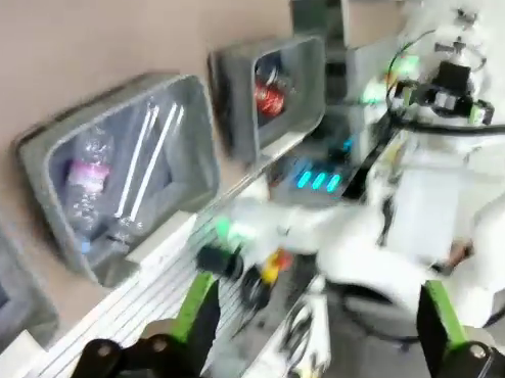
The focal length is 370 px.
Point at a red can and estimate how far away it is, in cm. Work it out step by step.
Position in the image: (270, 99)
Edges: (263, 113), (272, 87)
Span in pixels = sqrt((272 - 263)^2 + (113 - 87)^2) = 28 px
Real span: about 6.3 cm
Distance from the camera = focal length * real span / span in pixels = 370 * 6.3 / 28 = 83.2 cm
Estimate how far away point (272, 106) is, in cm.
80.2
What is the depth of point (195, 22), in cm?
61.4
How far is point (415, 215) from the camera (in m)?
1.97
